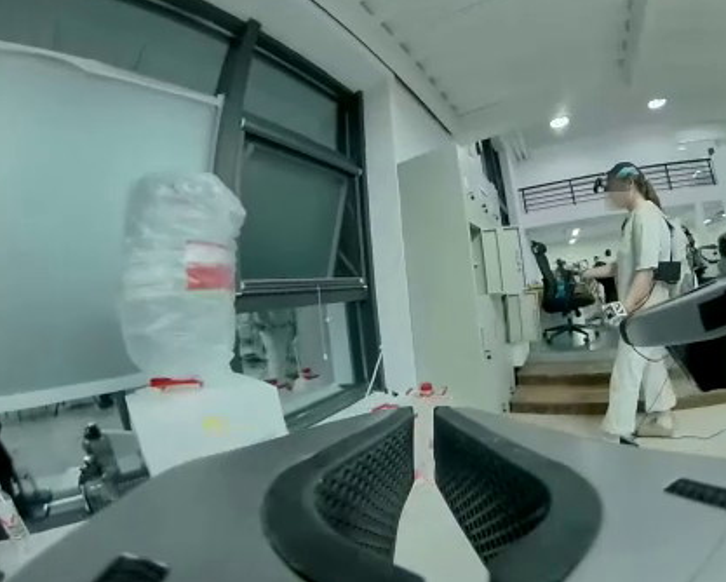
dispenser (x, y): (208, 420)
Euclidean point (563, 370)–point (208, 122): 3.09 meters
